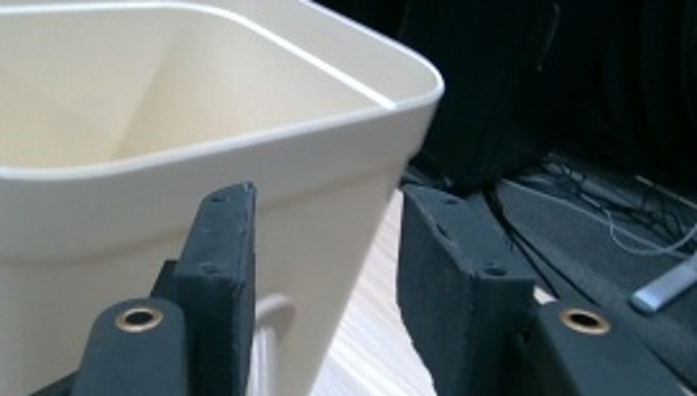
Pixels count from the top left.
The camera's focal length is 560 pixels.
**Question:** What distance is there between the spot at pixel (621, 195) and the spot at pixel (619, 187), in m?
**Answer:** 0.037 m

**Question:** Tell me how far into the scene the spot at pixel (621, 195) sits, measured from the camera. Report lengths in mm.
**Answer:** 2317 mm

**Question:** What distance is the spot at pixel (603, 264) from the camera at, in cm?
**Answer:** 193.5 cm

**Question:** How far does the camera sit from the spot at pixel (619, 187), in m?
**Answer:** 2.339 m

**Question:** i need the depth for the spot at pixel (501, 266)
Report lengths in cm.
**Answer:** 7.9 cm

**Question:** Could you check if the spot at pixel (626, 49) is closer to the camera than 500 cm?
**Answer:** yes

